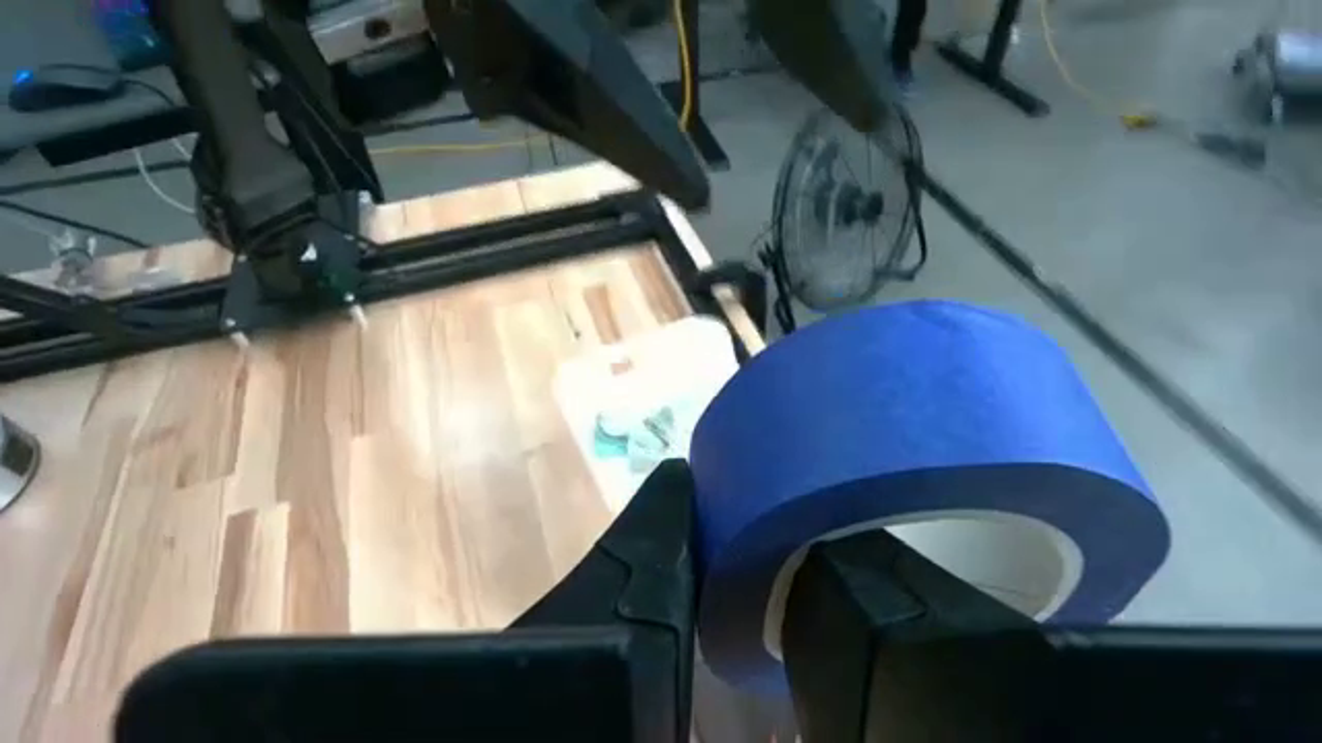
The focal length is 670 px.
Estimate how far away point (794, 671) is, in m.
0.084
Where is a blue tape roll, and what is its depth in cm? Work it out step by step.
Location: (911, 413)
Edge pixels: (701, 525), (1115, 438)
Span in pixels = √((1115 − 701)² + (525 − 438)²) = 423 px
True span ≈ 4.9 cm
Distance from the camera = focal length × true span ÷ span in pixels = 670 × 4.9 ÷ 423 = 7.8 cm
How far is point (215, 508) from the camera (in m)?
0.501
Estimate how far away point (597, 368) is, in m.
0.501
